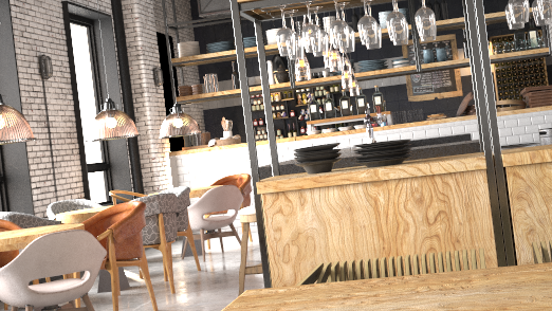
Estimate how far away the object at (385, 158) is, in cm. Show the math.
Endpoints: (355, 160), (408, 158)
Physical size: about 28.3 cm
Size in pixels = sqrt((408 - 355)^2 + (160 - 158)^2) = 53 px
Focal length: about 940 px
Distance from the camera = focal length * physical size / size in pixels = 940 * 28.3 / 53 = 501.9 cm
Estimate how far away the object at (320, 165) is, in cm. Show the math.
Endpoints: (298, 163), (337, 159)
Physical size: about 21.0 cm
Size in pixels = sqrt((337 - 298)^2 + (163 - 159)^2) = 39 px
Distance from the camera = focal length * physical size / size in pixels = 940 * 21.0 / 39 = 506.2 cm
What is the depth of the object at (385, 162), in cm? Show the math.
Endpoints: (356, 159), (408, 157)
Physical size: about 27.3 cm
Size in pixels = sqrt((408 - 356)^2 + (159 - 157)^2) = 52 px
Distance from the camera = focal length * physical size / size in pixels = 940 * 27.3 / 52 = 493.5 cm
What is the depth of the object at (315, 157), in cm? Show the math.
Endpoints: (295, 159), (340, 155)
Physical size: about 24.4 cm
Size in pixels = sqrt((340 - 295)^2 + (159 - 155)^2) = 45 px
Distance from the camera = focal length * physical size / size in pixels = 940 * 24.4 / 45 = 509.7 cm
